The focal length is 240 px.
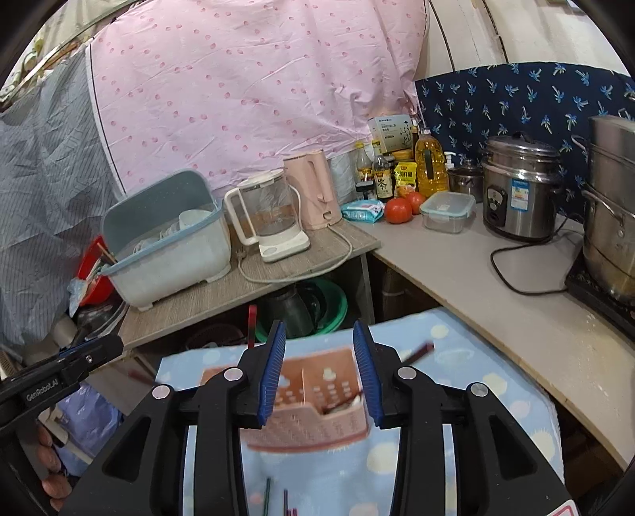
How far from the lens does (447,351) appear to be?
14.52 inches

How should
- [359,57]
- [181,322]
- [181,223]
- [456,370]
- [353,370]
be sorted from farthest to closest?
[359,57] → [181,223] → [181,322] → [456,370] → [353,370]

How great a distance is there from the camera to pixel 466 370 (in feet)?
1.058

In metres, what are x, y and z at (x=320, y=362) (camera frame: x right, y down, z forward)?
(0.001, 0.110, 0.269)

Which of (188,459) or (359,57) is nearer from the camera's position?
(188,459)

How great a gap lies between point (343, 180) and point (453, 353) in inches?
31.26

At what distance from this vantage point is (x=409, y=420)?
5.7 cm

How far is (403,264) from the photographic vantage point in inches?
22.18

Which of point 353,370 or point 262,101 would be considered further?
point 262,101

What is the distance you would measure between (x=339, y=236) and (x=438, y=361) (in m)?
0.451

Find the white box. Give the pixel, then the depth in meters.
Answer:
[391,129], 0.930 meters

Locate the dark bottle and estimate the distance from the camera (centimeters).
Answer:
(382, 178), 88.5 centimeters

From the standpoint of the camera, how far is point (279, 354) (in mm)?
103

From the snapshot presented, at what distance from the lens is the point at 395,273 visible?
31.33 inches

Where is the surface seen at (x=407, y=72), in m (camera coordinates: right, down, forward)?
(0.395, -0.874, 0.791)

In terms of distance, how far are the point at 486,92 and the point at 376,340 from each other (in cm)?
91.5

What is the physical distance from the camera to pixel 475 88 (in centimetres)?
59.0

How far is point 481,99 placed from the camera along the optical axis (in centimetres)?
59.8

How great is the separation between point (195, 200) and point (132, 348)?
0.506 meters
